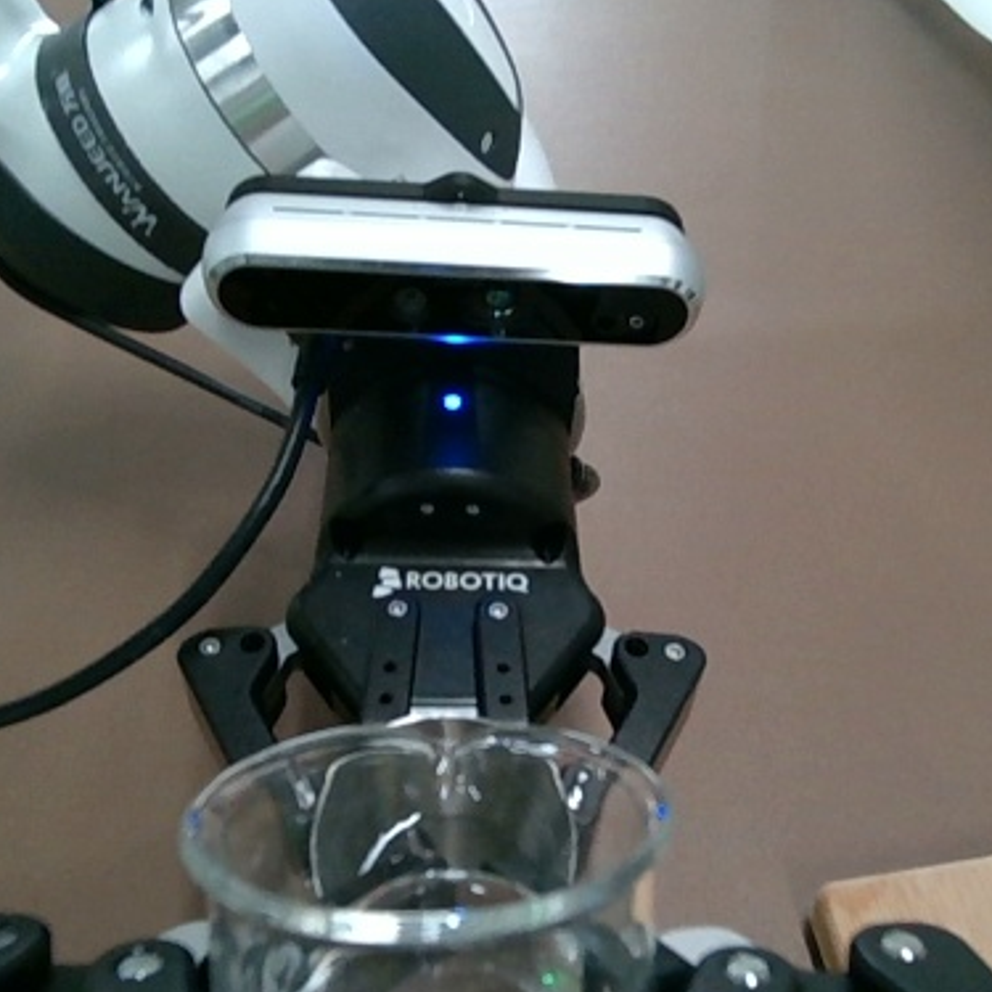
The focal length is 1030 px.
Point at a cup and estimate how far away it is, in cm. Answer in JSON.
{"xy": [427, 890], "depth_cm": 14.1}
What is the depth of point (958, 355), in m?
0.496
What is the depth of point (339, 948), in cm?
10.4
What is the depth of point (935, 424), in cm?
45.9
